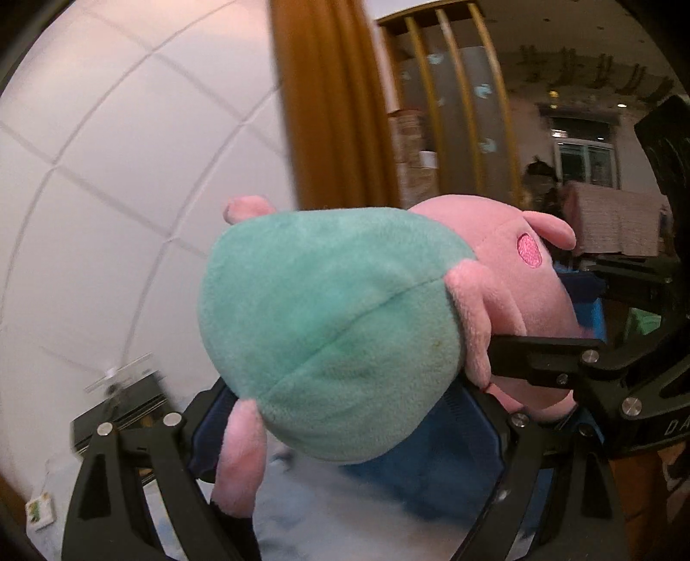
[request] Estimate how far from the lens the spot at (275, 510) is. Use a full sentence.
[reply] Measured from the camera, the spot at (275, 510) is 13.0 inches away.
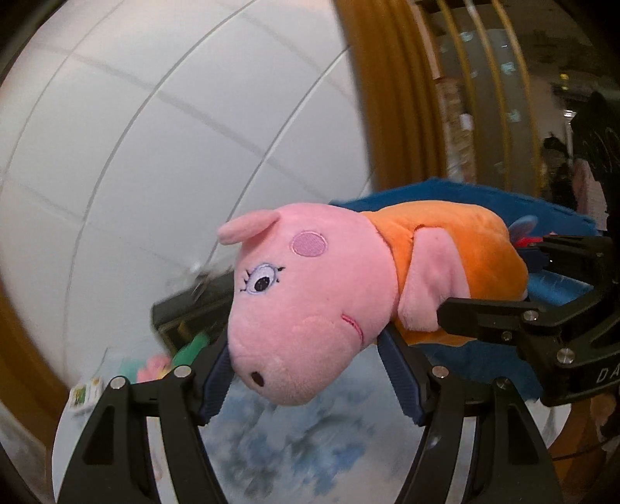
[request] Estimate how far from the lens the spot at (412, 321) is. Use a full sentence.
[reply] Measured from the camera, the spot at (412, 321) is 4.0 inches away.
